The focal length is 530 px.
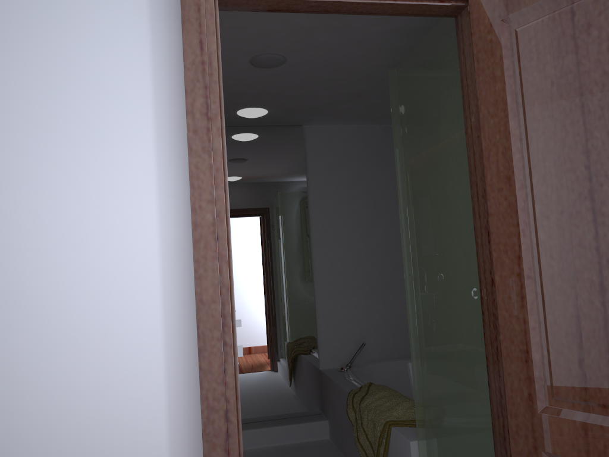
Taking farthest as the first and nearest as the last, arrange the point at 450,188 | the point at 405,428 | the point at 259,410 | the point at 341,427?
the point at 259,410
the point at 341,427
the point at 405,428
the point at 450,188

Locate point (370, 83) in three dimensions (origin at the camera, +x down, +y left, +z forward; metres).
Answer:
(-0.89, -0.41, 3.26)

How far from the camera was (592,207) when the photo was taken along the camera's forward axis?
1.17 meters

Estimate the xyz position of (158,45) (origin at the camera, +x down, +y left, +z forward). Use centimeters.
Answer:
(-45, 36, 131)

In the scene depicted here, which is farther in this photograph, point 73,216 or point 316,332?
point 316,332

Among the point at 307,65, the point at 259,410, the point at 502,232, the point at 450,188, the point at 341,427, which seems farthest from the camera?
the point at 259,410

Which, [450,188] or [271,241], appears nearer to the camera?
[450,188]

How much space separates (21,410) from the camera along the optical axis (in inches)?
46.3

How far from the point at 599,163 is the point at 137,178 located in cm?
105

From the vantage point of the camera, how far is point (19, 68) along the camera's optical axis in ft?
4.07

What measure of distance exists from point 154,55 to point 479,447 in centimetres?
159

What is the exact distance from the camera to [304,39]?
101 inches

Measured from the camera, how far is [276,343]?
3.90 meters

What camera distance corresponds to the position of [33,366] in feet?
3.90

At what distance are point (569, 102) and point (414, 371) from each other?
138 cm

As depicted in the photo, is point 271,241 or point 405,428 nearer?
point 405,428

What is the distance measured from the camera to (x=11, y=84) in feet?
4.04

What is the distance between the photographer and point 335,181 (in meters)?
4.12

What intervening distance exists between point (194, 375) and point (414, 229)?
4.14 ft

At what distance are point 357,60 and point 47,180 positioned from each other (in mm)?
2039

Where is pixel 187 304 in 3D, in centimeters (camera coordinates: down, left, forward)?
(18, 28, 126)

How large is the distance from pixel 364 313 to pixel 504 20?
298 centimetres

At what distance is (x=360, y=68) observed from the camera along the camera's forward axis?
300 cm
